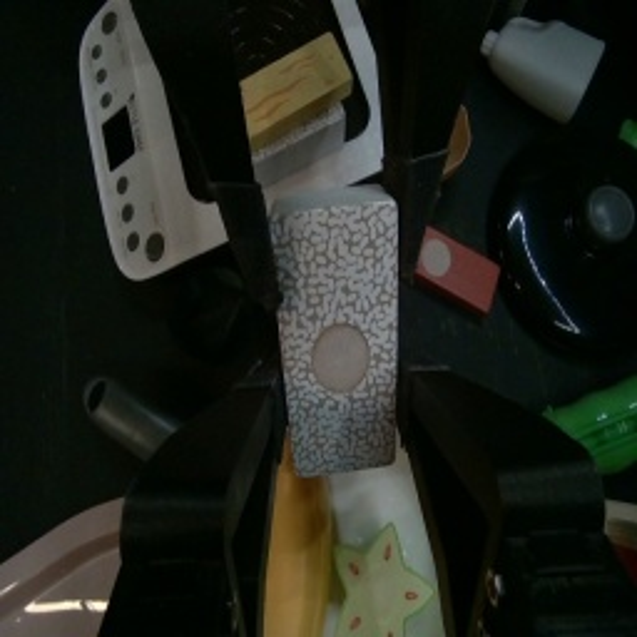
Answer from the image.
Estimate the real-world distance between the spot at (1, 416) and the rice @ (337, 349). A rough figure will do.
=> Around 227 millimetres.
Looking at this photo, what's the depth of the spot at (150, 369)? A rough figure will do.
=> 236 millimetres or so.
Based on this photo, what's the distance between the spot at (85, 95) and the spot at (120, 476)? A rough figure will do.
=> Roughly 185 millimetres in a straight line.
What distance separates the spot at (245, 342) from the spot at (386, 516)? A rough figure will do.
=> About 111 millimetres.
